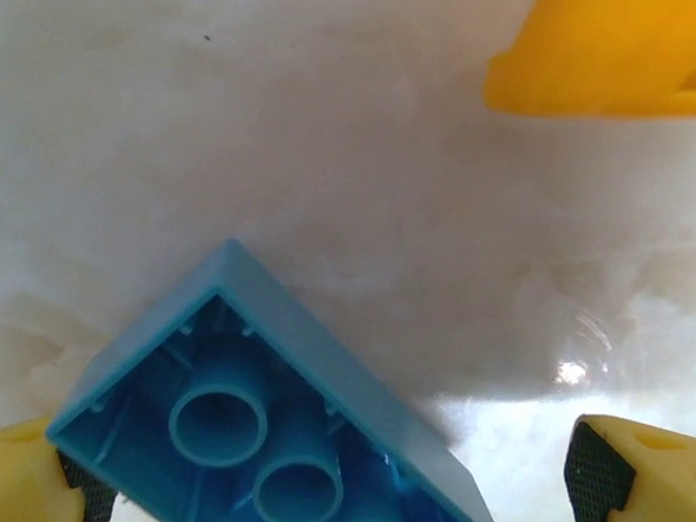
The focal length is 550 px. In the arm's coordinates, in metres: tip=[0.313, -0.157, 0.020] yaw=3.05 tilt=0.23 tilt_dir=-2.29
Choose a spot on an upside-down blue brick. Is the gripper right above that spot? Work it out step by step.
Upside-down blue brick: pixel (280, 445)
Going straight down, the gripper lands at: (342, 438)
Offset right in the picture: about -0.011 m
Offset up in the picture: about 0.009 m
Picture right, in the arm's axes = (cos(yaw), sin(yaw)) = (cos(3.05), sin(3.05)) = (-0.996, 0.091)
Picture up, in the arm's axes = (-sin(yaw), cos(yaw)) = (-0.091, -0.996)
Move = offset right * picture right + offset up * picture up = -0.011 * (-0.996, 0.091) + 0.009 * (-0.091, -0.996) = (0.010, -0.010) m
Target = tip + move = (0.313, -0.157) + (0.010, -0.010) = (0.323, -0.167) m
Length of the move = sqrt(0.010^2 + (-0.010)^2) = 0.014 m
Lined up (within 0.02 m)? 0.014 < 0.02, so yes
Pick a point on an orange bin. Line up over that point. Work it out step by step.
Orange bin: pixel (652, 15)
Going straight down, the gripper lands at: (342, 438)
Offset right in the picture: about 0.021 m
Offset up in the picture: about 0.064 m
Picture right, in the arm's axes = (cos(yaw), sin(yaw)) = (cos(3.05), sin(3.05)) = (-0.996, 0.091)
Picture up, in the arm's axes = (-sin(yaw), cos(yaw)) = (-0.091, -0.996)
Move = offset right * picture right + offset up * picture up = 0.021 * (-0.996, 0.091) + 0.064 * (-0.091, -0.996) = (-0.027, -0.062) m
Target = tip + move = (0.313, -0.157) + (-0.027, -0.062) = (0.286, -0.219) m
Length of the move = sqrt((-0.027)^2 + (-0.062)^2) = 0.068 m
Lined up before moving (within 0.02 m)? 0.068 >= 0.02, so no
